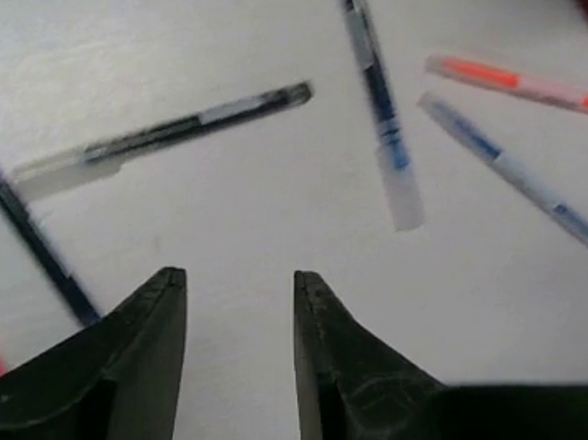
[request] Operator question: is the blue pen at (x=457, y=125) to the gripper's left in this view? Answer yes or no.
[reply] no
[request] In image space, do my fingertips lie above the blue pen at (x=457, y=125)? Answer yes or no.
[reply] no
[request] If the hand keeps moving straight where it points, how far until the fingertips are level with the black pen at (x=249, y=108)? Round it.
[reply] 6 in
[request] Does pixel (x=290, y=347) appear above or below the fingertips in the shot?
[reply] below
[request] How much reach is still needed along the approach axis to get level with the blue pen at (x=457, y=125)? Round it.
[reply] 7 in
